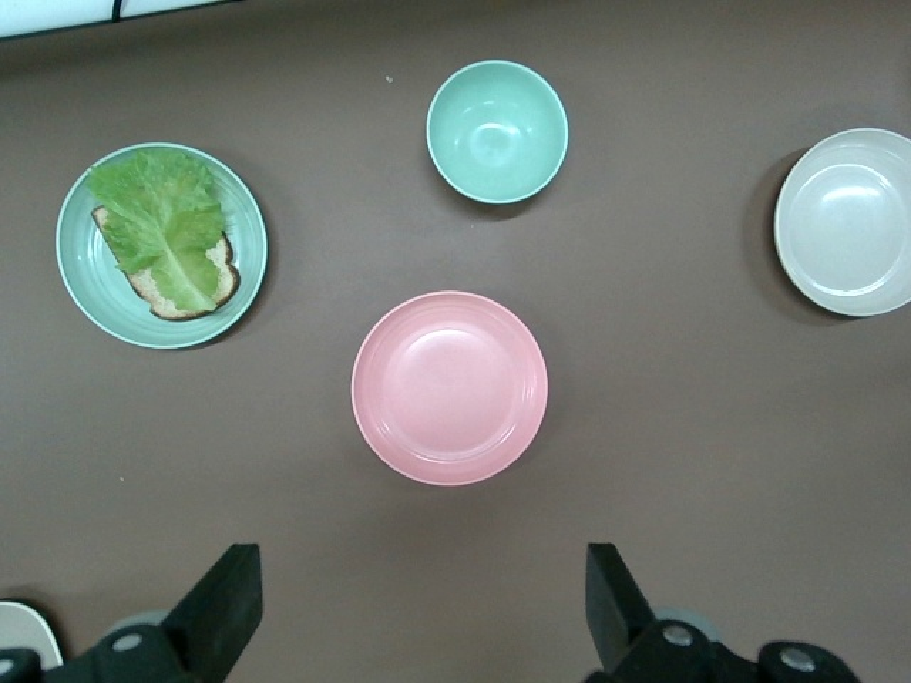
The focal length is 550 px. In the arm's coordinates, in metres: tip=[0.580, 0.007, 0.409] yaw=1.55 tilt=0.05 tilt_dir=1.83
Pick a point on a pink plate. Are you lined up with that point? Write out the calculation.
Pink plate: at (450, 373)
Spot straight below the gripper: (430, 379)
Gap right in the picture ~ 0.022 m
Gap up in the picture ~ 0.005 m
Picture right, in the arm's axes = (cos(yaw), sin(yaw)) = (cos(1.55), sin(1.55)) = (0.021, 1.000)
Picture up, in the arm's axes = (-sin(yaw), cos(yaw)) = (-1.000, 0.021)
Move = gap right * picture right + gap up * picture up = 0.022 * (0.021, 1.000) + 0.005 * (-1.000, 0.021) = (-0.005, 0.022) m
Target = tip + move = (0.580, 0.007) + (-0.005, 0.022) = (0.575, 0.029) m
Distance to move = sqrt((-0.005)**2 + 0.022**2) = 0.023 m
Lined up (within 0.02 m)? 0.023 >= 0.02, so no
